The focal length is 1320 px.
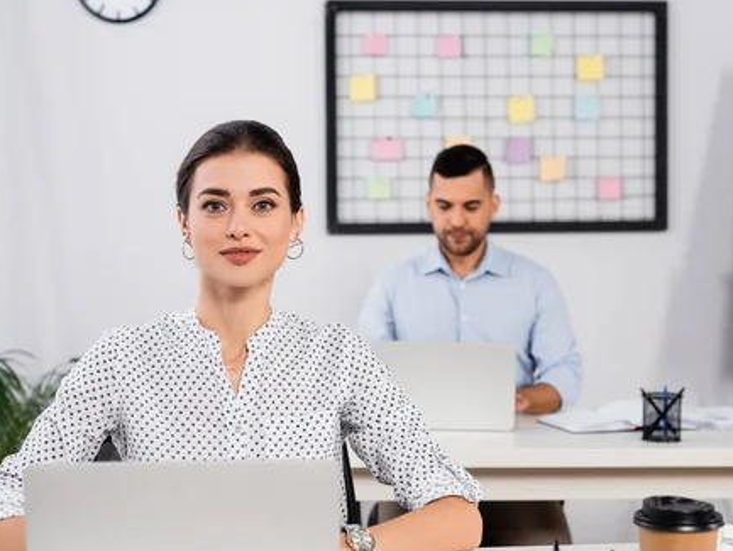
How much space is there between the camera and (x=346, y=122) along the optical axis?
4114 millimetres

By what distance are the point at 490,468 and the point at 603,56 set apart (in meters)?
1.94

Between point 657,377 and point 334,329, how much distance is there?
2.62 m

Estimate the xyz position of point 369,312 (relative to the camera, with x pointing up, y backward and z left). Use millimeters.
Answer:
(-110, -3878, -10)

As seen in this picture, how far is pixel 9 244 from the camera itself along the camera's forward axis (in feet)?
13.2

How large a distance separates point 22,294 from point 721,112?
227 centimetres

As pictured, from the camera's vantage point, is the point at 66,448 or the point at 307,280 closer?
the point at 66,448

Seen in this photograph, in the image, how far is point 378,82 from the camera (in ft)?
13.5

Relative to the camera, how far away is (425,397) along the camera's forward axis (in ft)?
9.12

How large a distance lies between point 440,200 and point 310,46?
78 centimetres

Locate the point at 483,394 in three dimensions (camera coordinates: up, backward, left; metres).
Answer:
(-0.25, -2.78, -0.25)

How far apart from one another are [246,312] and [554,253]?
100 inches

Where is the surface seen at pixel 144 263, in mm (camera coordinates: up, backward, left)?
(37, -4078, 687)

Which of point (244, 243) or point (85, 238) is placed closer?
point (244, 243)

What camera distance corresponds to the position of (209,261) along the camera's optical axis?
1724mm

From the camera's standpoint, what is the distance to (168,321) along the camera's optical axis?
5.87ft

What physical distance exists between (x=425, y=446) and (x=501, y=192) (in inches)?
95.8

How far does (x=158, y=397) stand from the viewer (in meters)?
1.72

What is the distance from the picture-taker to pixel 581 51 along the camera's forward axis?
165 inches

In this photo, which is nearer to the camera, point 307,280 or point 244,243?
point 244,243

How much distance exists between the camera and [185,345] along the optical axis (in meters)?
1.75
